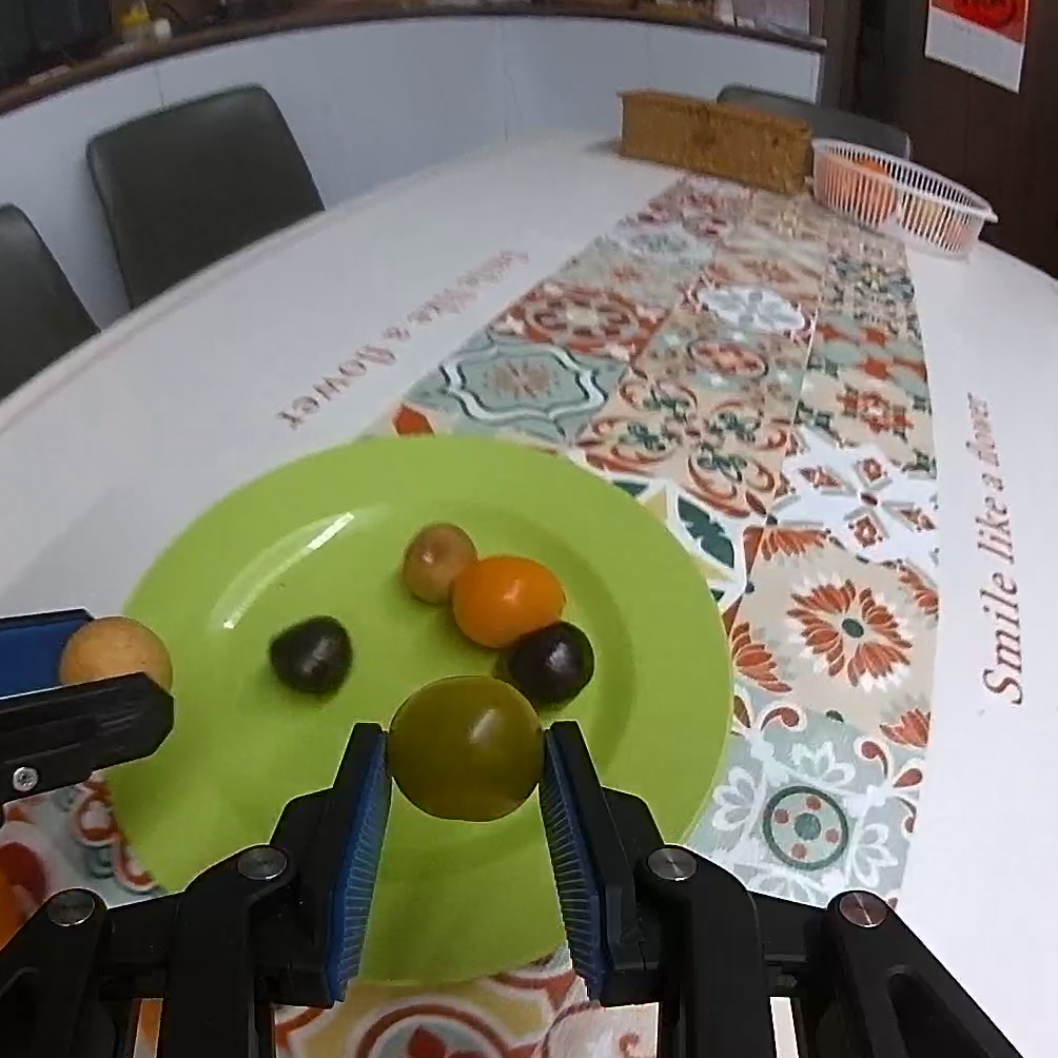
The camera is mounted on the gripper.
What's the actual width across the orange @ (x=505, y=598)?
The real-world width of the orange @ (x=505, y=598) is close to 35 mm.
What's the actual width across the green fruit @ (x=464, y=750)?
The green fruit @ (x=464, y=750) is roughly 28 mm across.
Hey, which is nearer the camera, the yellowish fruit @ (x=113, y=646) or the green fruit @ (x=464, y=750)?
For the yellowish fruit @ (x=113, y=646) versus the green fruit @ (x=464, y=750), closer to the camera is the green fruit.
